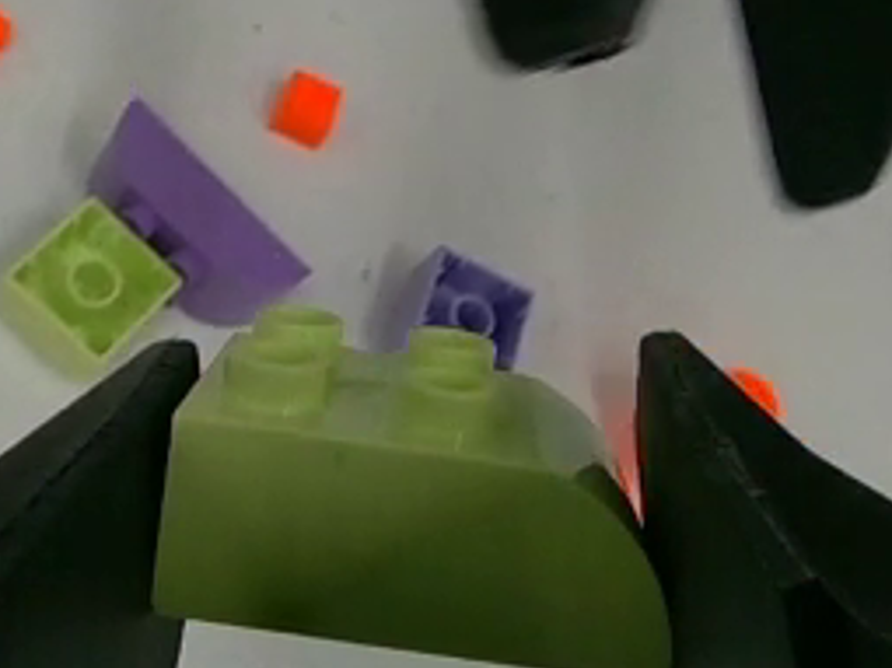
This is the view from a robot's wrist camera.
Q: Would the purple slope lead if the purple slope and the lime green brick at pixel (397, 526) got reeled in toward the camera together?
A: No.
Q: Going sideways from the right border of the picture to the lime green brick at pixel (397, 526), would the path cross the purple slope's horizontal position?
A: No.
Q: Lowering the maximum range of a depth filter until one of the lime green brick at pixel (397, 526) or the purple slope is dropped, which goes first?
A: The purple slope.
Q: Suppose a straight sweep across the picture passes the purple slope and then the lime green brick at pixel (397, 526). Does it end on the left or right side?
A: Right.
